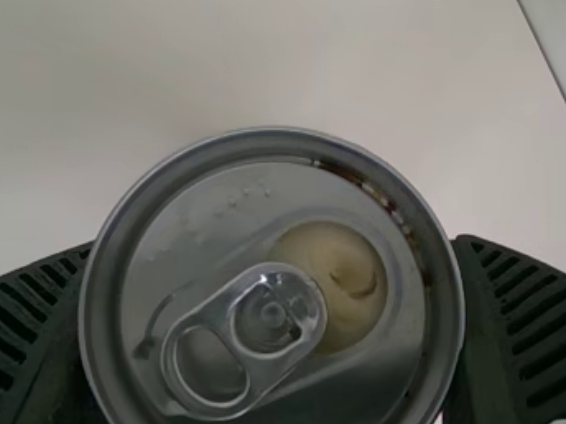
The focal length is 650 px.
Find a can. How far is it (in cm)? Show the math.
Position in the image: (272, 296)
Edge pixels: (79, 319), (463, 319)
Apparent size = 463 − 79 = 384 px
True size ≈ 5.4 cm
Depth = focal length × true size ÷ apparent size = 650 × 5.4 ÷ 384 = 9.1 cm
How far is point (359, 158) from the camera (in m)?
0.10
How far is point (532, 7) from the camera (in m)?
0.28
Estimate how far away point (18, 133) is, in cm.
26.7
